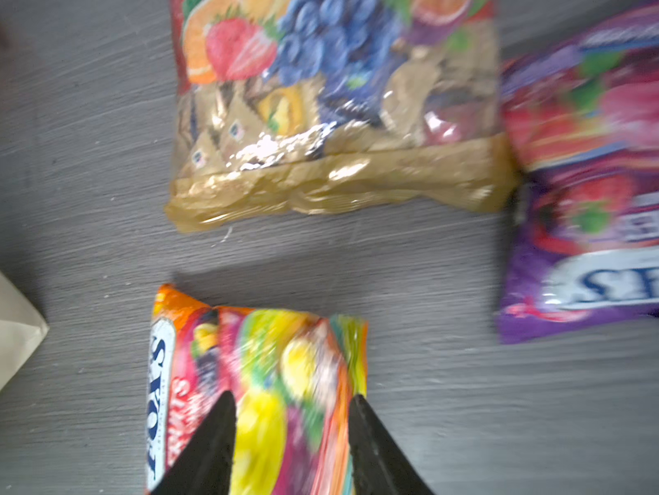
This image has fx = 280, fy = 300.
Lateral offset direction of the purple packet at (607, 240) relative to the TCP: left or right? right
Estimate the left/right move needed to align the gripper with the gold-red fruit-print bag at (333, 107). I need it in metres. right by 0.018 metres
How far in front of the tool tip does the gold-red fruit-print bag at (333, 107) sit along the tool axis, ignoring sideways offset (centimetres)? 9.2 centimetres
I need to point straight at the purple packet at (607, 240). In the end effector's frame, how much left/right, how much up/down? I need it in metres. right by 0.147 metres and up by 0.033 metres
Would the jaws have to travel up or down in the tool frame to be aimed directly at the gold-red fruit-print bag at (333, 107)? up
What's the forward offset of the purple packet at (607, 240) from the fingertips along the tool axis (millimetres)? 57 millimetres
